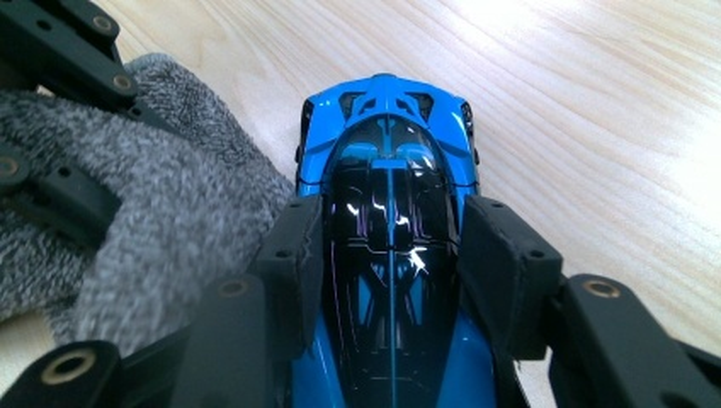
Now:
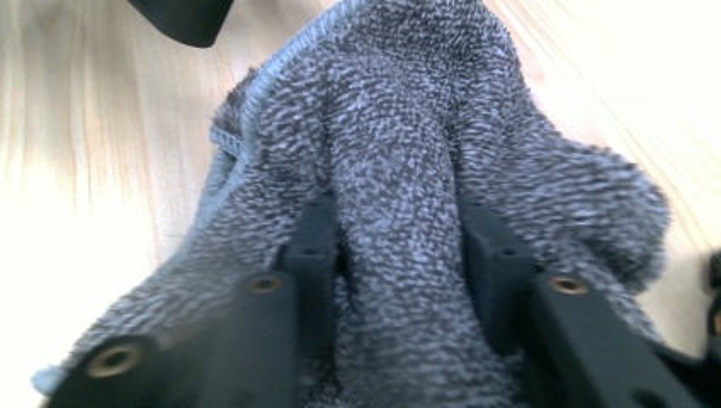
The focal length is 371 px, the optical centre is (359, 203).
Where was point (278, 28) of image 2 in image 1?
hidden
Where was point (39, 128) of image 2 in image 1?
out of view
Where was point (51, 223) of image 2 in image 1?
out of view
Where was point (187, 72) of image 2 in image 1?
out of view
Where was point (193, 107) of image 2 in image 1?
out of view
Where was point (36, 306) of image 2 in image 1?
out of view
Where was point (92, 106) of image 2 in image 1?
out of view
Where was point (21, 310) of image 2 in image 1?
out of view
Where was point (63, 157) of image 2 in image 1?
out of view
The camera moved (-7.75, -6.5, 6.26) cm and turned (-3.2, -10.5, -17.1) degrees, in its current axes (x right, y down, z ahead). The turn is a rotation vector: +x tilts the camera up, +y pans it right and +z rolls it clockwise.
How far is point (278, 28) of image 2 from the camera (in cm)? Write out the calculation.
Same point in image 1: hidden, so can't triangulate
Depth ≈ 16.6 cm
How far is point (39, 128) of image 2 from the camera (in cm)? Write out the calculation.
Same point in image 1: out of view, so can't triangulate
Depth ≈ 14.8 cm
